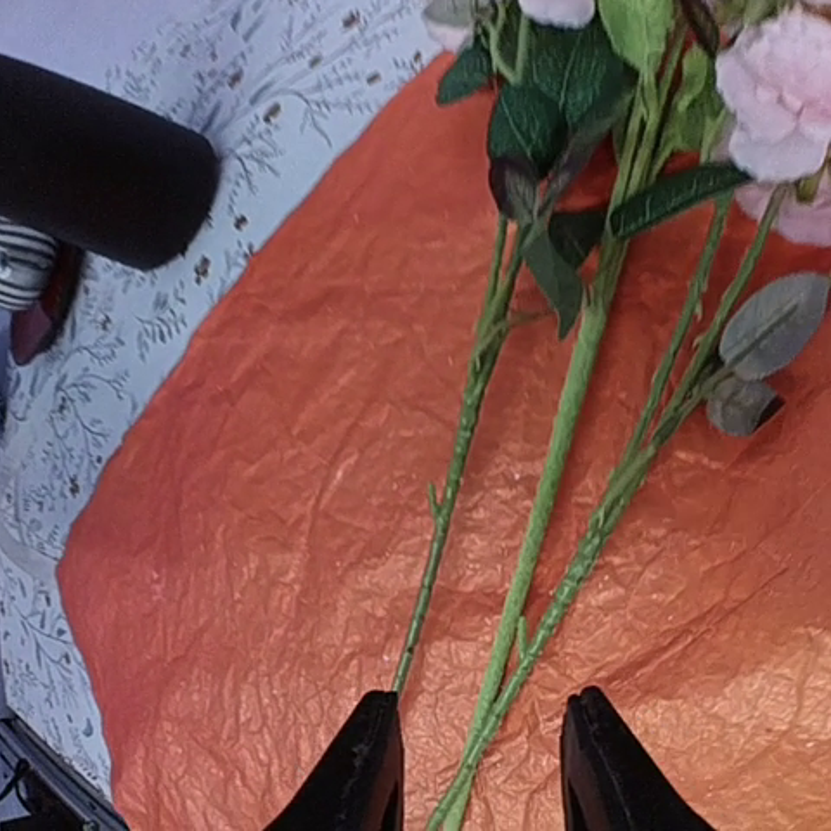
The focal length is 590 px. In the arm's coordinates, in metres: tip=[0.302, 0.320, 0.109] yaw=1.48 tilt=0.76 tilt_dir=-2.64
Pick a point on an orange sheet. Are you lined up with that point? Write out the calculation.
Orange sheet: pixel (800, 615)
Where the gripper would land if lowered straight down: (623, 616)
Offset right in the image: about 0.056 m
Offset up in the image: about 0.000 m
Image right, in the arm's axes = (cos(yaw), sin(yaw)) = (cos(1.48), sin(1.48)) = (0.091, 0.996)
Image up, in the arm's axes = (-sin(yaw), cos(yaw)) = (-0.996, 0.091)
Move = offset right * image right + offset up * image up = 0.056 * (0.091, 0.996) + 0.000 * (-0.996, 0.091) = (0.005, 0.056) m
New position = tip + move = (0.302, 0.320) + (0.005, 0.056) = (0.307, 0.376) m
Length of the move = sqrt(0.005^2 + 0.056^2) = 0.056 m
Lined up (within 0.02 m)? 0.056 >= 0.02, so no
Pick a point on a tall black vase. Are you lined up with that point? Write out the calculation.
Tall black vase: pixel (18, 139)
Where the gripper would land if lowered straight down: (623, 616)
Offset right in the image: about -0.244 m
Offset up in the image: about 0.216 m
Image right, in the arm's axes = (cos(yaw), sin(yaw)) = (cos(1.48), sin(1.48)) = (0.091, 0.996)
Image up, in the arm's axes = (-sin(yaw), cos(yaw)) = (-0.996, 0.091)
Move = offset right * image right + offset up * image up = -0.244 * (0.091, 0.996) + 0.216 * (-0.996, 0.091) = (-0.237, -0.223) m
New position = tip + move = (0.302, 0.320) + (-0.237, -0.223) = (0.065, 0.097) m
Length of the move = sqrt((-0.237)^2 + (-0.223)^2) = 0.325 m
Lined up (within 0.02 m)? 0.325 >= 0.02, so no
